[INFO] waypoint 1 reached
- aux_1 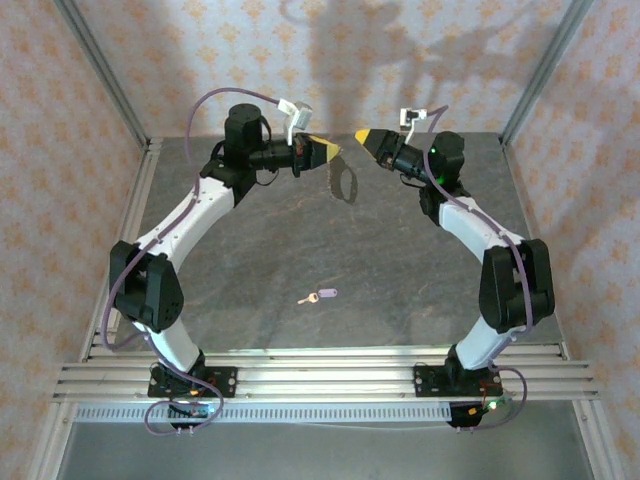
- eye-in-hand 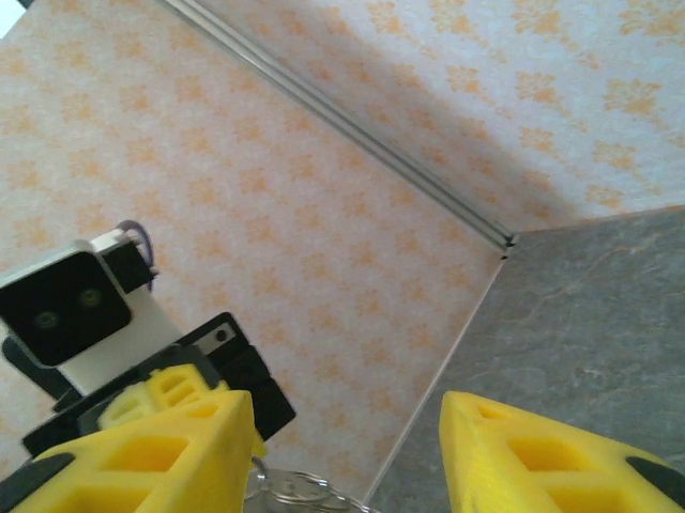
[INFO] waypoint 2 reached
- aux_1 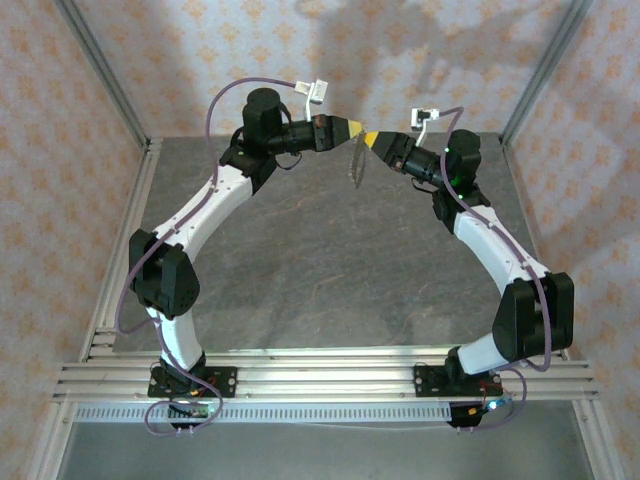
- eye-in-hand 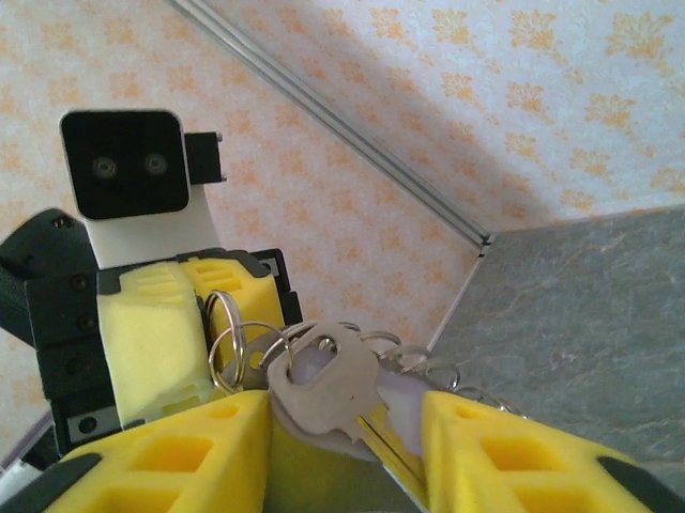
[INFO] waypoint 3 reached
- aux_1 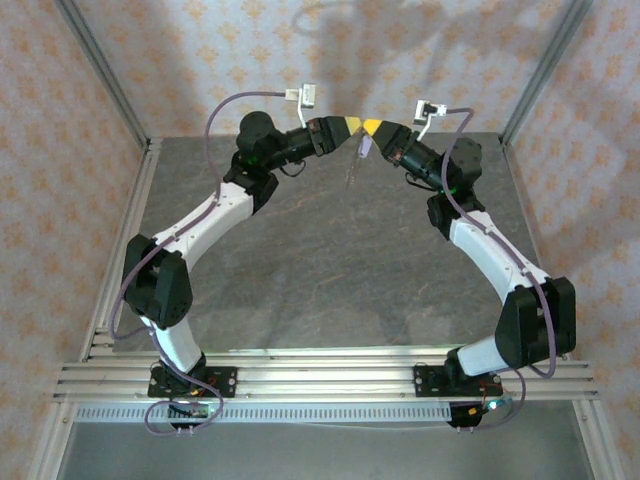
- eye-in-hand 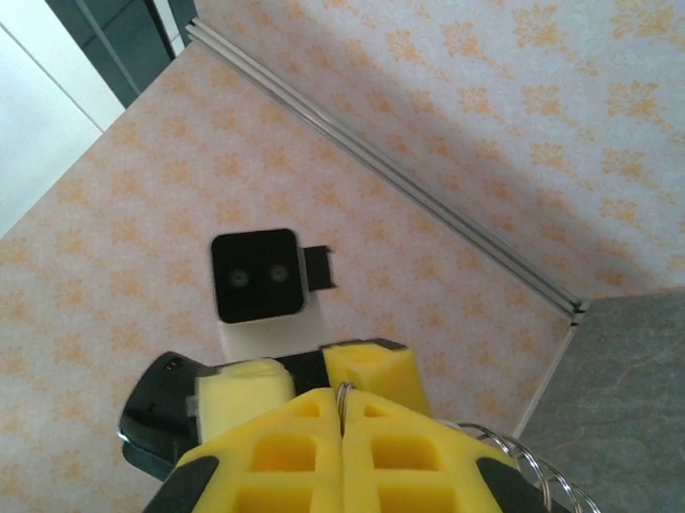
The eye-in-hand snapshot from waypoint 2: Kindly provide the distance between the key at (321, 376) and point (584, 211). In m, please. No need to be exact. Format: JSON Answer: {"value_m": 0.66}
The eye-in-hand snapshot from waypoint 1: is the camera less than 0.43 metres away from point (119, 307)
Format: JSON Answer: {"value": true}
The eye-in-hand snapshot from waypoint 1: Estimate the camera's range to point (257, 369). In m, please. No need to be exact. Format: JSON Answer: {"value_m": 0.22}
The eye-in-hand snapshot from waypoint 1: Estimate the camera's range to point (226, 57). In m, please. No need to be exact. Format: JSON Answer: {"value_m": 0.76}
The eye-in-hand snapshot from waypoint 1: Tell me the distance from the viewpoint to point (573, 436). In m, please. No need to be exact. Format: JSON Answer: {"value_m": 0.07}
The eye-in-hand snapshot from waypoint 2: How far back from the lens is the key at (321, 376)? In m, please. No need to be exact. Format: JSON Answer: {"value_m": 0.10}
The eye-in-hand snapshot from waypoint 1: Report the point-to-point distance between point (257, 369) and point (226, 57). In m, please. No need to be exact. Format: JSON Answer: {"value_m": 0.71}
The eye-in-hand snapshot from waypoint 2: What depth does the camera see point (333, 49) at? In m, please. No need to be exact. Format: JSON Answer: {"value_m": 0.65}
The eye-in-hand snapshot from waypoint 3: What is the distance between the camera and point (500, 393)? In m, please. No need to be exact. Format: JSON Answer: {"value_m": 0.81}
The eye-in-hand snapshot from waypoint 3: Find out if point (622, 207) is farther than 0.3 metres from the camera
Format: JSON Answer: {"value": true}
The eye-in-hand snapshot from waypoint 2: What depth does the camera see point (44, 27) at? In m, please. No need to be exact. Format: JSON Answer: {"value_m": 0.69}
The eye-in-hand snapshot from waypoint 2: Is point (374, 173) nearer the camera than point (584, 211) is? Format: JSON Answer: {"value": false}
